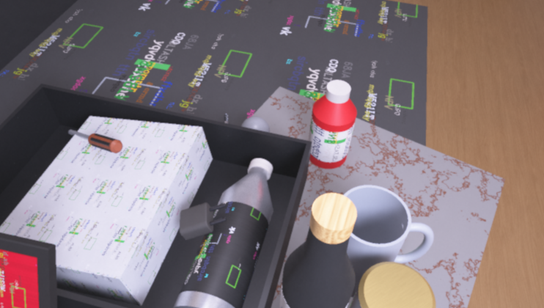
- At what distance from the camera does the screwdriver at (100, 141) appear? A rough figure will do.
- 51 cm
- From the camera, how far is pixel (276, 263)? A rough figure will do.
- 43 cm
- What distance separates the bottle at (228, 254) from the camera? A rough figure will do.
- 45 cm
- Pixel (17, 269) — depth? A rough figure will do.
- 32 cm
